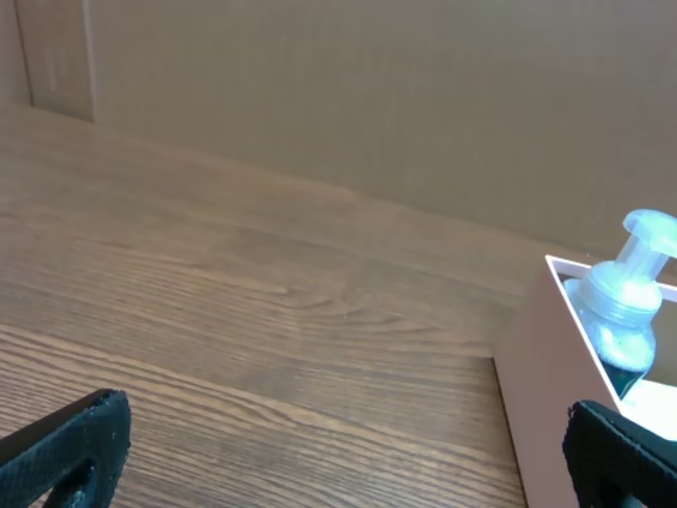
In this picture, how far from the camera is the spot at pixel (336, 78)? About 54.4cm.
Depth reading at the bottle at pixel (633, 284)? About 25.4cm.
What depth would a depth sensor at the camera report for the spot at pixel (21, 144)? About 54.3cm.
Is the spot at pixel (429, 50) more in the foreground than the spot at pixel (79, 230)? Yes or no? No.
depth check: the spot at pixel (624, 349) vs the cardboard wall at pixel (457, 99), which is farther The cardboard wall at pixel (457, 99).
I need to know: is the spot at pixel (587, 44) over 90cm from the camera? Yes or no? No.
